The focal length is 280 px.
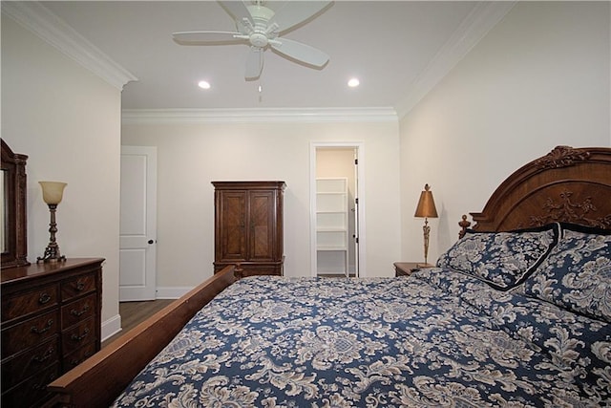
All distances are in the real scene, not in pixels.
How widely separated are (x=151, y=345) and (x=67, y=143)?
227 cm

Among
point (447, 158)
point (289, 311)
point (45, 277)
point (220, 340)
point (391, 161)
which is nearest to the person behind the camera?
point (220, 340)

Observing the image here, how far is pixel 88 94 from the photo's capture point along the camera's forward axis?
8.89 feet

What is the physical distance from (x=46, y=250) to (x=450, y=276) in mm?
2849

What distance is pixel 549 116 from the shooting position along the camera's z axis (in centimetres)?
168

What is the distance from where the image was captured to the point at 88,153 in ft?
8.88

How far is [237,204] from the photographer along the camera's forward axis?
3703 millimetres

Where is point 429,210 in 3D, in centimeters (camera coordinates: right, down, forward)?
(126, 7, 290)

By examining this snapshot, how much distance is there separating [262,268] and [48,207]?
2198mm

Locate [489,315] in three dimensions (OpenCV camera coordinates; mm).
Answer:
(814, 495, 1258)

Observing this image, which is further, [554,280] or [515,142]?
[515,142]

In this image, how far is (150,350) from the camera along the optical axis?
3.62 ft

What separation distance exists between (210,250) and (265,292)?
269 cm

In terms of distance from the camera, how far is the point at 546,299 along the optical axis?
3.76 feet

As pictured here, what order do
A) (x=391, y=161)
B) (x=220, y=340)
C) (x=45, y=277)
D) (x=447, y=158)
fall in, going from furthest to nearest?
(x=391, y=161) → (x=447, y=158) → (x=45, y=277) → (x=220, y=340)

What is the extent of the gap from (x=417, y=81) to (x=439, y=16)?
108 centimetres

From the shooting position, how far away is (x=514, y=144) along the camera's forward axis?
1957mm

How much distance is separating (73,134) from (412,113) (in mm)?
3679

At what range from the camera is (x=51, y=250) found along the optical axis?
2.14 m

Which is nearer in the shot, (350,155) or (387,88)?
(387,88)

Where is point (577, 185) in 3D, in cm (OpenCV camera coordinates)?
(140, -9, 146)

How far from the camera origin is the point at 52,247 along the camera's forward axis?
2.15 meters

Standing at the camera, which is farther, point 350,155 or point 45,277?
point 350,155
